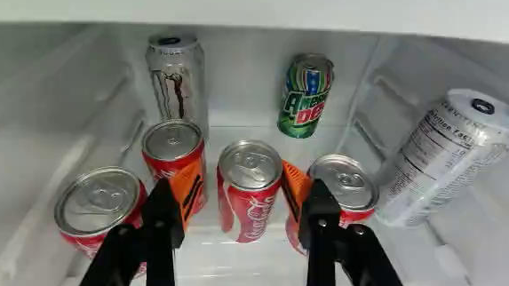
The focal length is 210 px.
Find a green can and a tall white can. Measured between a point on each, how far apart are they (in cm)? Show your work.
Green can: pixel (305, 101), depth ≈ 30.0 cm
Tall white can: pixel (445, 162), depth ≈ 17.6 cm
Difference in the image plane ≈ 10.7 cm
Depth difference = 30.0 - 17.6 = 12.4 cm
Straight-line distance = sqrt(difference in the image plane^2 + depth difference^2) = sqrt(10.7^2 + 12.4^2) = 16.4 cm
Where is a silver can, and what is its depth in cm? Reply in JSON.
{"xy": [178, 88], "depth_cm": 24.6}
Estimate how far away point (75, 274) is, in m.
0.197
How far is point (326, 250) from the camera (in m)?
0.108
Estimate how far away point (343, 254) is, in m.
0.112
